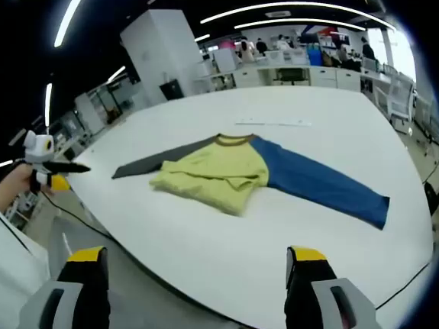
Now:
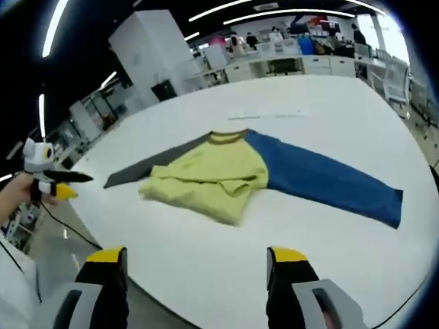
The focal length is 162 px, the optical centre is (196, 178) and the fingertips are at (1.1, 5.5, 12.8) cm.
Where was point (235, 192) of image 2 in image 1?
[240, 187]
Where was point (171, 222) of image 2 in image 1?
[180, 211]
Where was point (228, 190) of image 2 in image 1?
[234, 185]
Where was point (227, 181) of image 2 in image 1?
[233, 178]
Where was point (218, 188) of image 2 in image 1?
[225, 184]
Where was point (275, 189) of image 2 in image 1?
[274, 188]
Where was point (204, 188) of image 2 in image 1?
[211, 183]
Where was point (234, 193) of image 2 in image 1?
[239, 188]
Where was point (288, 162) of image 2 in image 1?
[287, 166]
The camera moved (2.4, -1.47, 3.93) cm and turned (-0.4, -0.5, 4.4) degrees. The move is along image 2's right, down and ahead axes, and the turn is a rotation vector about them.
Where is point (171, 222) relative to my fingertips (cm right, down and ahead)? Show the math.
In image 1: (180, 211)
Lens distortion: small
With the camera's turn undone = (180, 211) rotated by (0.4, 0.5, -4.4) degrees = (184, 211)
Disparity in x = 184 - 171 = 13 px
Pixels from centre = 184 - 196 = -12 px
Depth = (focal length * move right - pixels from centre * move ahead) / disparity = (162 * 2.4 - (-12) * 3.93) / 13 = (388.8 - (-47.16)) / 13 = 435.96 / 13 = 33.5 cm
Right of the camera: about -5.4 cm
Down from the camera: about 9.5 cm
Offset = (right, down, depth) - fingertips = (-5.4, 9.5, 33.5) - (1.1, 5.5, 12.8) = (-6.5, 4.0, 20.7) cm
Between the fingers? no
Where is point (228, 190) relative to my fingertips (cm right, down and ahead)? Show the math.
In image 1: (234, 185)
Lens distortion: small
With the camera's turn undone = (234, 185) rotated by (0.4, 0.5, -4.4) degrees = (236, 181)
Disparity in y = 181 - 190 = -9 px, too small to triangulate
Depth by eye: about 28.8 cm
Right of the camera = (x - centre x) * depth / focal length = (228 - 196) * 28.8 / 162 = 5.7 cm
Down from the camera = (y - centre y) * depth / focal length = (190 - 178) * 28.8 / 162 = 2.1 cm
Offset = (right, down, depth) - fingertips = (5.7, 2.1, 28.8) - (1.1, 5.5, 12.8) = (4.6, -3.4, 16.0) cm
Between the fingers? no
